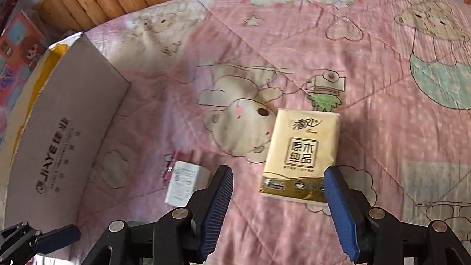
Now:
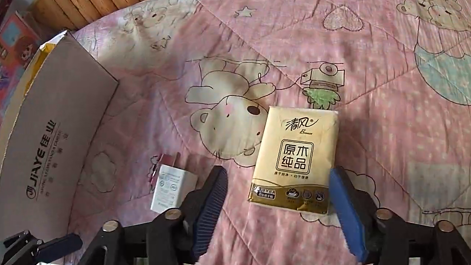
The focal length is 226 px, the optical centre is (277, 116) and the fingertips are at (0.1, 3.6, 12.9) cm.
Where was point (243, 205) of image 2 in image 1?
[253, 198]
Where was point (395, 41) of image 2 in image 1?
[392, 50]
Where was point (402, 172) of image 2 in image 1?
[396, 168]
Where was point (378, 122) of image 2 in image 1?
[375, 124]
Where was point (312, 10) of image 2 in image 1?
[316, 20]
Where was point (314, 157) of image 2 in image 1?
[318, 153]
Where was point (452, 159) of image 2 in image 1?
[443, 158]
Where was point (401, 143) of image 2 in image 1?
[396, 143]
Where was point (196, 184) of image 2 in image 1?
[209, 179]
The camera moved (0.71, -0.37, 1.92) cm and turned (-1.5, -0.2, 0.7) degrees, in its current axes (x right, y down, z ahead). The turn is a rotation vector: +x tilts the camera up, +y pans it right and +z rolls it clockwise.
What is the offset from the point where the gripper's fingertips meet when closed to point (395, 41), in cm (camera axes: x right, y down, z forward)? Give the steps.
Match in image 1: (392, 50)
Lens distortion: too large to triangulate
Depth ≈ 19.4 cm
Right of the camera ≈ 11.7 cm
Down from the camera ≈ -7.5 cm
From the fingertips = (right, down, depth) - fingertips = (11.7, -7.5, 19.4) - (0.1, 3.6, 12.9) = (11.6, -11.1, 6.5) cm
Between the fingers? no
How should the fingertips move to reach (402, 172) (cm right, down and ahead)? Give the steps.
Match in image 1: (396, 168)
Lens distortion: large, but it has little effect on this depth
Without the rotation = (396, 168) rotated by (1.5, 0.2, -0.7) degrees = (397, 160)
Parallax in y = 160 - 172 = -12 px
Pixels from centre = 160 - 116 = 44 px
Depth = (focal length * move down - pixels from centre * move ahead) / parallax = (226 * (-0.37) - 44 * 1.92) / (-12) = (-83.62 - 84.48) / (-12) = -168.1 / (-12) = 14.0 cm
Right of the camera ≈ 8.9 cm
Down from the camera ≈ 4.0 cm
From the fingertips = (right, down, depth) - fingertips = (8.9, 4.0, 14.0) - (0.1, 3.6, 12.9) = (8.8, 0.4, 1.1) cm
Between the fingers? no
